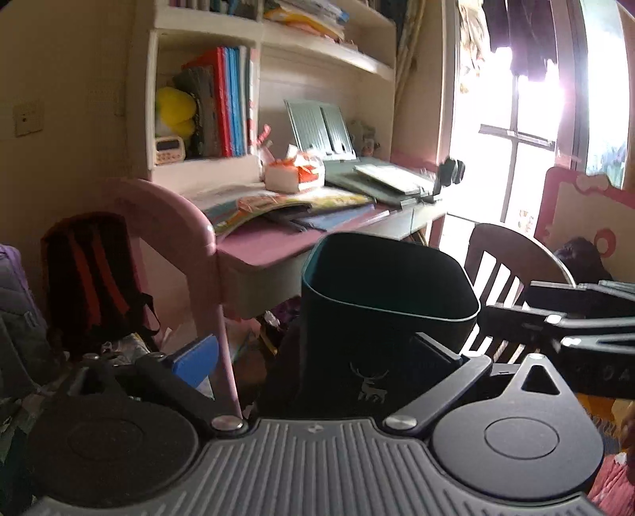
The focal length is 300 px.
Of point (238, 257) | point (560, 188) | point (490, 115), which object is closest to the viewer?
point (238, 257)

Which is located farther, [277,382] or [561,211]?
[561,211]

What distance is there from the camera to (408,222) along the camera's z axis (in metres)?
0.74

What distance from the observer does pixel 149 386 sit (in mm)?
77

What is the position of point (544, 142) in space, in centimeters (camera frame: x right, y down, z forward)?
(203.0, -107.2, 187.6)

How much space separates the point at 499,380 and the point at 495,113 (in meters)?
2.87

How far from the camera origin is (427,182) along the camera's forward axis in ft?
2.77

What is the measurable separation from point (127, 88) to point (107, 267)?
17.98 inches

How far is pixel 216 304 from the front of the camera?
42.9cm

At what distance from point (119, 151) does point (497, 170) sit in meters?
2.82

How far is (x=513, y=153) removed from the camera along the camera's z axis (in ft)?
6.91

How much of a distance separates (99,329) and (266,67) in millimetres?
922

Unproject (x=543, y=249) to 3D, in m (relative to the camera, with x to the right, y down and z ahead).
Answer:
(0.374, -0.023, 0.380)

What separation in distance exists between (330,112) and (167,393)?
111.4cm

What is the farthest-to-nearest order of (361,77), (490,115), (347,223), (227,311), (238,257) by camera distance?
1. (490,115)
2. (361,77)
3. (347,223)
4. (227,311)
5. (238,257)

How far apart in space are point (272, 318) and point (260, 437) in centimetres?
85.2

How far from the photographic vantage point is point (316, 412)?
0.40m

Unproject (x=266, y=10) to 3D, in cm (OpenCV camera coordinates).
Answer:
(-12.7, -66.6, 55.9)

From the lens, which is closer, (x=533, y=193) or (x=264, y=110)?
(x=264, y=110)

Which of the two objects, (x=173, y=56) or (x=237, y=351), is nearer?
(x=173, y=56)

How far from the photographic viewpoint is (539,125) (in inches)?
72.51

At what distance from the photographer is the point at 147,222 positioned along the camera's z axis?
58.1 cm

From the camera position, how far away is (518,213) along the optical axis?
2.26 meters
